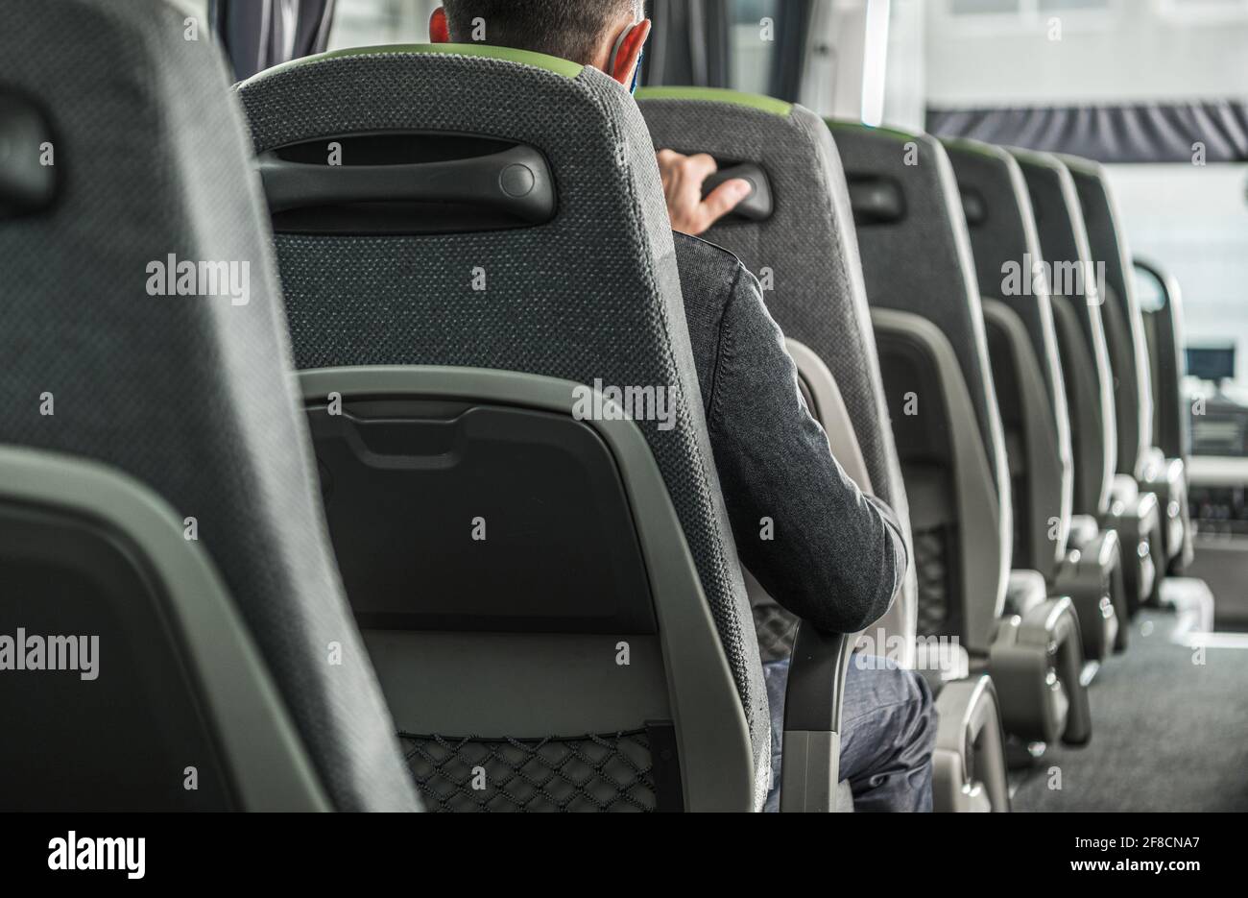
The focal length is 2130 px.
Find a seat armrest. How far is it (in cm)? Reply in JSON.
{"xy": [812, 720], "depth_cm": 214.4}
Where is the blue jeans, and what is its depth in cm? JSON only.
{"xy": [873, 736], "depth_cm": 243.4}
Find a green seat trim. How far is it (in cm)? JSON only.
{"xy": [441, 49], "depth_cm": 178.0}
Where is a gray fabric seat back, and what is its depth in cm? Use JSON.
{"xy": [516, 270], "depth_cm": 178.0}
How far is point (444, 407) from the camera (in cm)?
180.1
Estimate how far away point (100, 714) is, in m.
1.309
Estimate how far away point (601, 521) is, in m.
1.828
